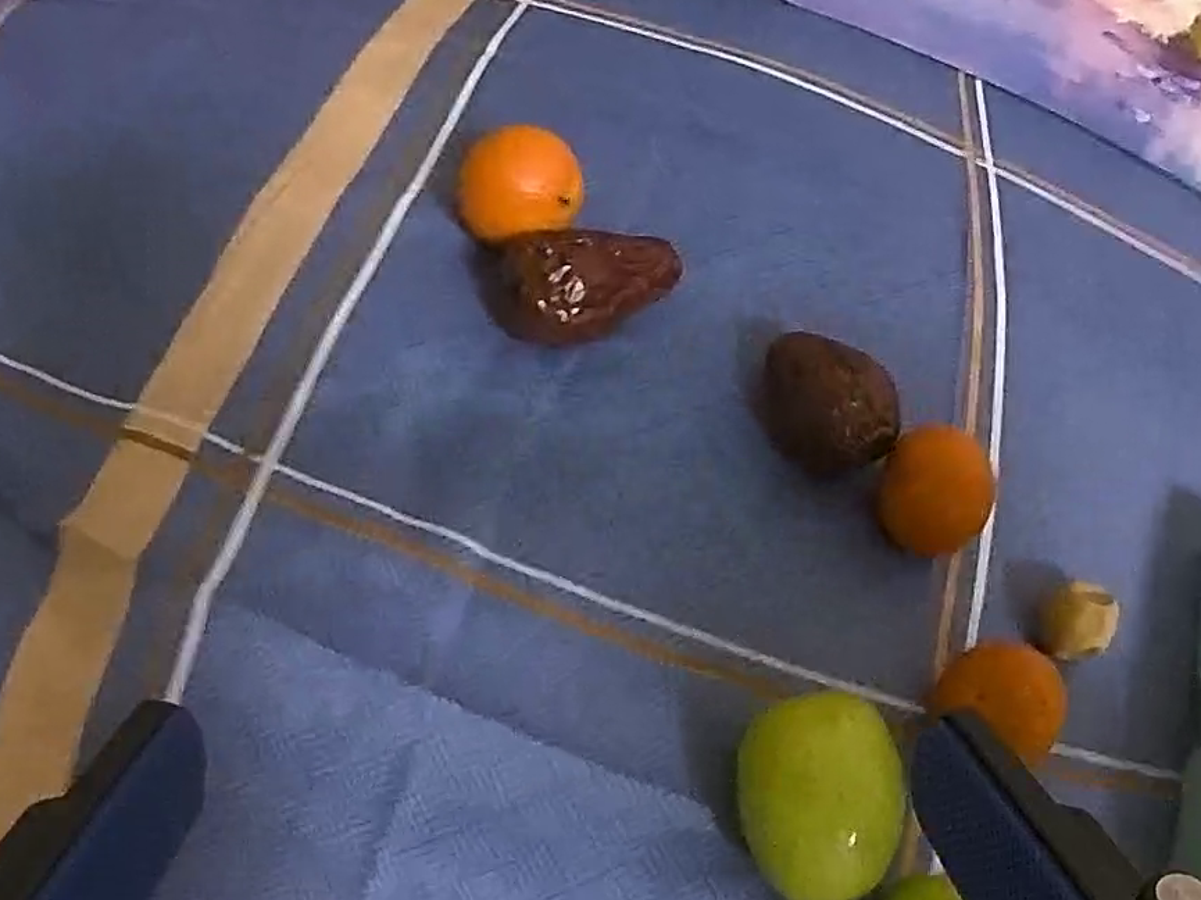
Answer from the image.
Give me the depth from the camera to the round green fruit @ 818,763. The depth is 17.0 cm.
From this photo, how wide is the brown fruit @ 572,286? Something like 3.0 cm.
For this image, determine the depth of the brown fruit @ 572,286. 22.5 cm, roughly.
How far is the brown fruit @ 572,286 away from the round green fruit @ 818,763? About 13.5 cm apart.
